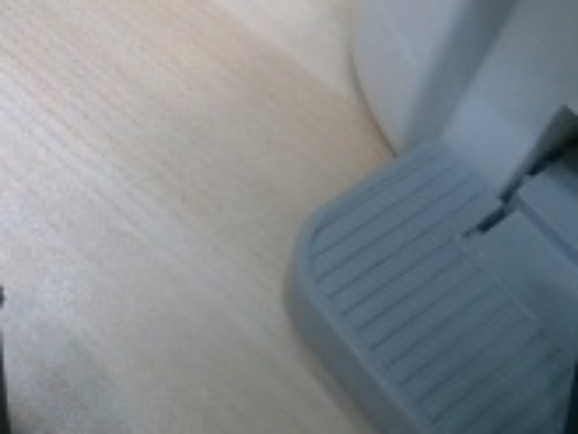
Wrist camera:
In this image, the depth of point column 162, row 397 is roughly 10.9 cm.
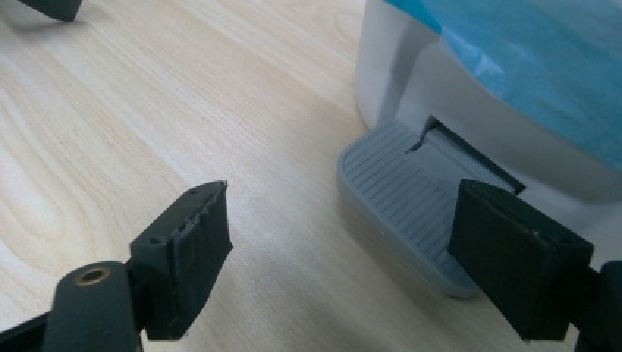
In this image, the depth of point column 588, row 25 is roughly 6.6 cm.
